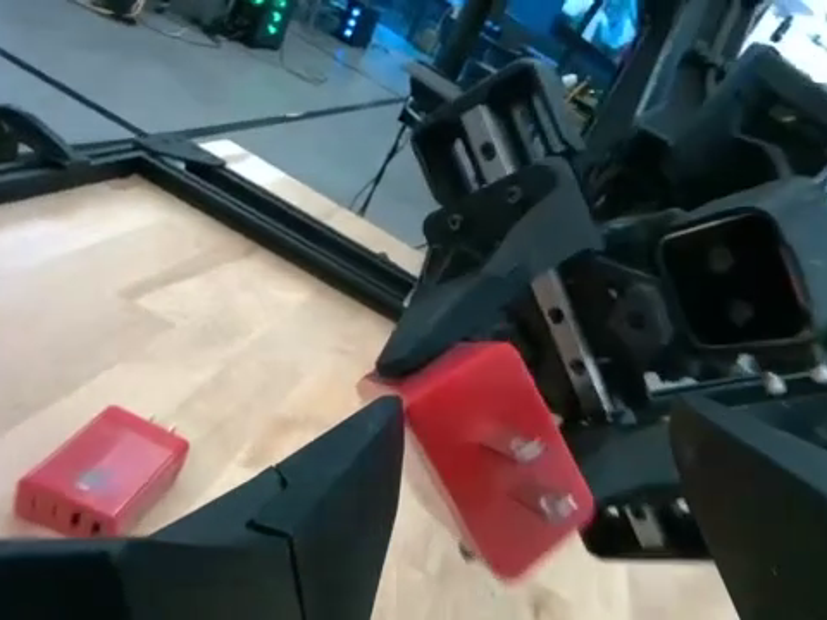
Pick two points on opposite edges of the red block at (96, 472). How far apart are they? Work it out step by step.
Physical span ≈ 4.8 cm
Edge pixels: (67, 443), (140, 516)
Apparent span = sqrt((140 - 67)^2 + (516 - 443)^2) = 103 px
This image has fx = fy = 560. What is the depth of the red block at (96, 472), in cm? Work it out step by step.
Distance from the camera = focal length * physical span / apparent span = 560 * 4.8 / 103 = 26.1 cm
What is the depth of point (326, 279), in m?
0.535
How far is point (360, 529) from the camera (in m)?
0.080
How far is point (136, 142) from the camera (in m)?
0.526
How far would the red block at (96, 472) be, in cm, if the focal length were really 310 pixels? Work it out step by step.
Distance from the camera = focal length * physical span / apparent span = 310 * 4.8 / 103 = 14.4 cm
